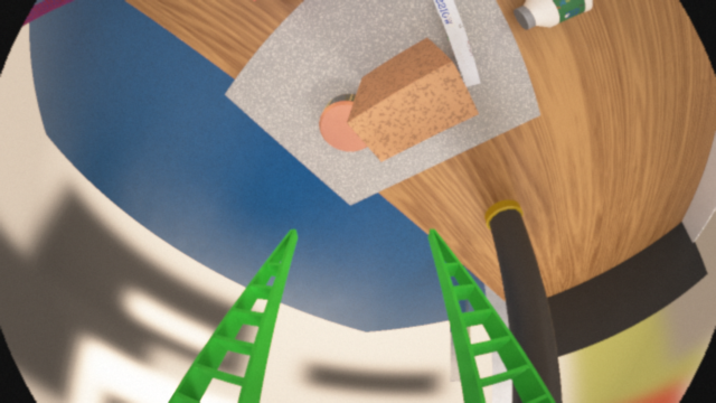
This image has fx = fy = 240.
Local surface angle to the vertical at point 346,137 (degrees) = 90
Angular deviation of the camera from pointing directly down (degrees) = 48
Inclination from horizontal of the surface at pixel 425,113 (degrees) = 0
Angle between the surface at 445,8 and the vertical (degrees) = 89
